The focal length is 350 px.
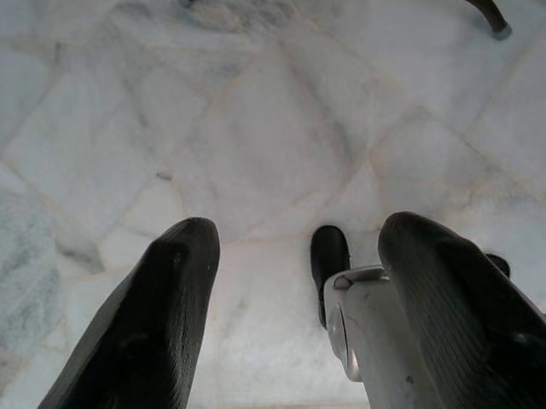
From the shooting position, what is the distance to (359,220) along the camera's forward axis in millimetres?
669

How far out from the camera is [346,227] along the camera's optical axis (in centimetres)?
67.1

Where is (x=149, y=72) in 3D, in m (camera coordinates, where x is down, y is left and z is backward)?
(-0.288, 0.271, -0.731)

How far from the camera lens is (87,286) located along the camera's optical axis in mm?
717

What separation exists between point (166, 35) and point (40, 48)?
32.2 centimetres

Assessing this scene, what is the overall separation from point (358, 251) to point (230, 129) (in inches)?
13.81

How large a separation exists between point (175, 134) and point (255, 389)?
21.14 inches

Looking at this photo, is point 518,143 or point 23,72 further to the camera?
point 23,72

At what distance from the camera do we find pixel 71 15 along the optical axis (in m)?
0.790

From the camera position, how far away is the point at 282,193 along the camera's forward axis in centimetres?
68.6

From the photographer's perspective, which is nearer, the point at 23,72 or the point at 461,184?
the point at 461,184

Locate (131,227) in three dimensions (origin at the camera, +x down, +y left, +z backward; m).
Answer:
(0.043, 0.300, -0.714)

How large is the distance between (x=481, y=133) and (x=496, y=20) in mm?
197

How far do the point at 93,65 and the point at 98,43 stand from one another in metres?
0.050

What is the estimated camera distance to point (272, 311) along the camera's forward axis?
67.9 cm

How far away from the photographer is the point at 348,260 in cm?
65.0

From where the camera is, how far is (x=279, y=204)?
686 mm

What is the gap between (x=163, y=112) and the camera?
0.720 meters

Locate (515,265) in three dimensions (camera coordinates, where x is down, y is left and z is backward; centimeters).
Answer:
(10.8, -44.3, -64.1)

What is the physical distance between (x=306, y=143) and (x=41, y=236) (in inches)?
23.44

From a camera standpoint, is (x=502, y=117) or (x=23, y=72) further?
(x=23, y=72)
